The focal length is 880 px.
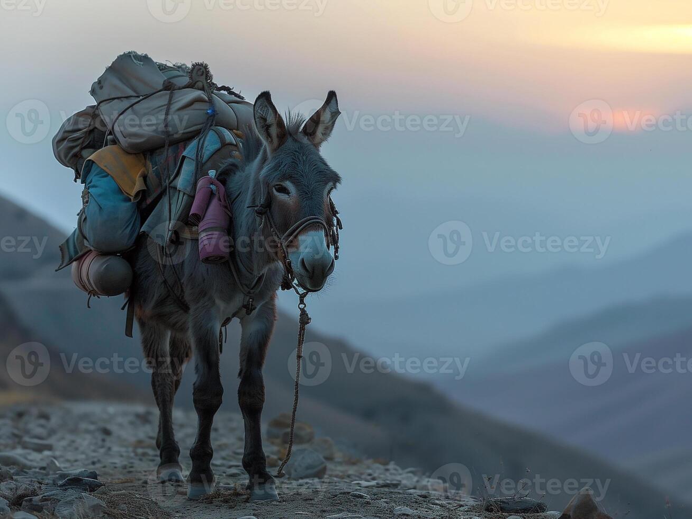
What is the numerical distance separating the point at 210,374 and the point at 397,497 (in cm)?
189

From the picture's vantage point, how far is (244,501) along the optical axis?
7.18m

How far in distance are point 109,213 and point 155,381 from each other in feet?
6.93

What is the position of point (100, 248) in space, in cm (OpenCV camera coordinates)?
(-228, -11, 822)

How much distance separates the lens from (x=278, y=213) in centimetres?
655

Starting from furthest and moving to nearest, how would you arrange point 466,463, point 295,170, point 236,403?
point 236,403, point 466,463, point 295,170

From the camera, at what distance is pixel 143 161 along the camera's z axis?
848 centimetres

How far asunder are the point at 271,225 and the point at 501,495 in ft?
10.1

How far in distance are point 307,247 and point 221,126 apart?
257 centimetres

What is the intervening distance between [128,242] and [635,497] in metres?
5.57

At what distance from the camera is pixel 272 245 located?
6762 millimetres

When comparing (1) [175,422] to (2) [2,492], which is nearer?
(2) [2,492]

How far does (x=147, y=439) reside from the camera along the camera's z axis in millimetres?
13556

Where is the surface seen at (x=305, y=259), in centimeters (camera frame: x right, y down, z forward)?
(-28, 0, 604)

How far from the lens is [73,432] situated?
47.0 ft

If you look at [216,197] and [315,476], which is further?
[315,476]

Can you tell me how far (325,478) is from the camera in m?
9.02

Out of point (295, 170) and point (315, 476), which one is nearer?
point (295, 170)

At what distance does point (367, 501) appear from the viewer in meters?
7.14

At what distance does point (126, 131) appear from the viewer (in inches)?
327

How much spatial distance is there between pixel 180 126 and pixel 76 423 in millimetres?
9105

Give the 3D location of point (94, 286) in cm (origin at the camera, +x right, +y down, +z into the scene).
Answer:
(-236, 25, 830)

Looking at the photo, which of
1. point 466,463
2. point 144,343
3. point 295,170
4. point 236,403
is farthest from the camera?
point 236,403
